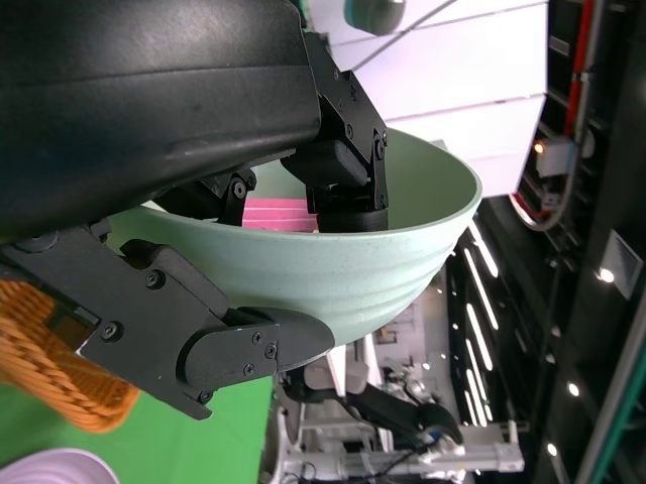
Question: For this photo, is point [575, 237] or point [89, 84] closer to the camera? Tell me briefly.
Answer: Point [89, 84] is nearer the lens.

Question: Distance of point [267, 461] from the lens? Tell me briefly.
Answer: About 2.36m from the camera.

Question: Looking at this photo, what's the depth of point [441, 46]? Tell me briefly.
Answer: About 1.68m from the camera.

